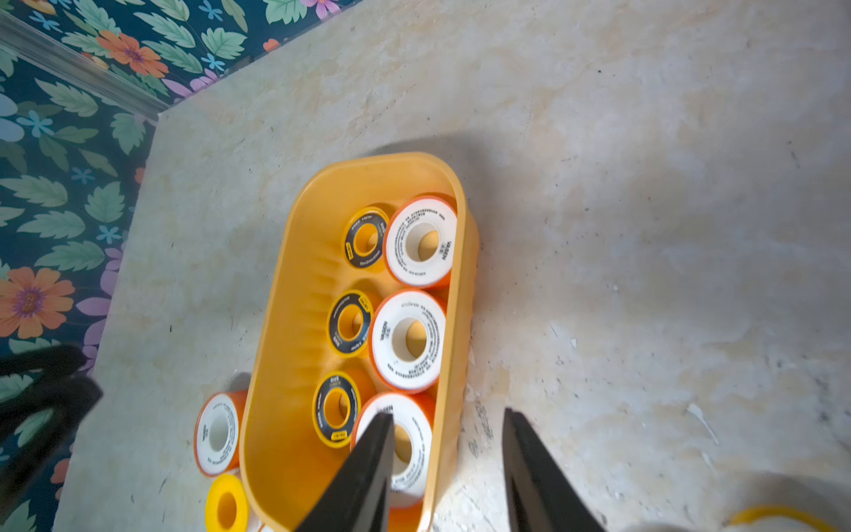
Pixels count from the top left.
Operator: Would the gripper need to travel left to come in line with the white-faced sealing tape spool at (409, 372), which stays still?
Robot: Yes.
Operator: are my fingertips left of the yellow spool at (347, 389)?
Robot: No.
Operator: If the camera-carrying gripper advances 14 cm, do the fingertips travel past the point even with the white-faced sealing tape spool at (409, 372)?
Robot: Yes.
